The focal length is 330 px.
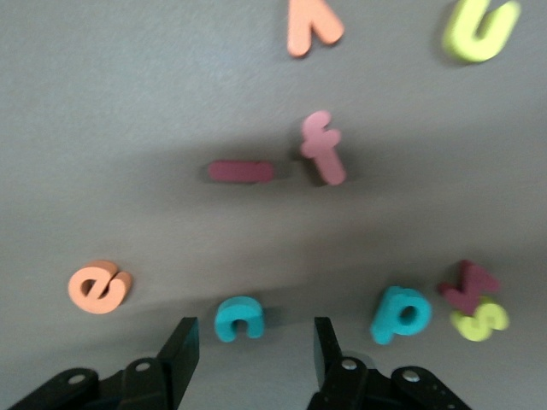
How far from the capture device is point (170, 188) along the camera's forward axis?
0.154 meters

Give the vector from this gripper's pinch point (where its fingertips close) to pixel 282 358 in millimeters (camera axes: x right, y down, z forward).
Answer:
(14, 21, 19)

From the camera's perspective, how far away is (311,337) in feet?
0.592

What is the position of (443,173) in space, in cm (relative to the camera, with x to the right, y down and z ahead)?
(8.1, -1.7, 16.0)

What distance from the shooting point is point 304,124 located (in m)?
0.146

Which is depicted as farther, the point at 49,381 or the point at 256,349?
the point at 256,349

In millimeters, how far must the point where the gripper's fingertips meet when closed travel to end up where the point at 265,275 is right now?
29

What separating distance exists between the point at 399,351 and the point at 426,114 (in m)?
0.129

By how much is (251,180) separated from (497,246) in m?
0.133

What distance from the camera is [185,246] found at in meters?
0.162

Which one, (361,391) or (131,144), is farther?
(131,144)

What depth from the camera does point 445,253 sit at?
0.563 feet

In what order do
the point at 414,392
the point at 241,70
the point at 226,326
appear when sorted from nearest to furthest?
1. the point at 414,392
2. the point at 241,70
3. the point at 226,326

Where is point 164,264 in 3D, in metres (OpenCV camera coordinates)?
(-0.055, 0.028, 0.164)

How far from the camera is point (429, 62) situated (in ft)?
0.478

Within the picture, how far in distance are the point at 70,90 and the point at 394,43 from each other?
0.463 feet

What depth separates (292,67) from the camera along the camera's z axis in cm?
14.3

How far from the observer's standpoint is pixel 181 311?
17.2 cm

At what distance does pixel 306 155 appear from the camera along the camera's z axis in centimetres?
14.7

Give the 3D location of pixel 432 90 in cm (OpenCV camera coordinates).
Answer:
(7.1, -5.3, 14.9)

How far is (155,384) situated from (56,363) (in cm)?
11.2

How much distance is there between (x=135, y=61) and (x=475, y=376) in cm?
24.6

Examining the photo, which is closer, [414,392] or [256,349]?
[414,392]

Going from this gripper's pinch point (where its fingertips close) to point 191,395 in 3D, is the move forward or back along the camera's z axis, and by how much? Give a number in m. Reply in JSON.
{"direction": "forward", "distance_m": 0.022}

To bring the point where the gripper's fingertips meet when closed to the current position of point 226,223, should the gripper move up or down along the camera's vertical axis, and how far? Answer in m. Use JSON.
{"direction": "up", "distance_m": 0.055}

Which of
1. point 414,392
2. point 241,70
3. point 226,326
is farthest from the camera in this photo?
point 226,326

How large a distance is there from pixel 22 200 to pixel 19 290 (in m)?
0.047
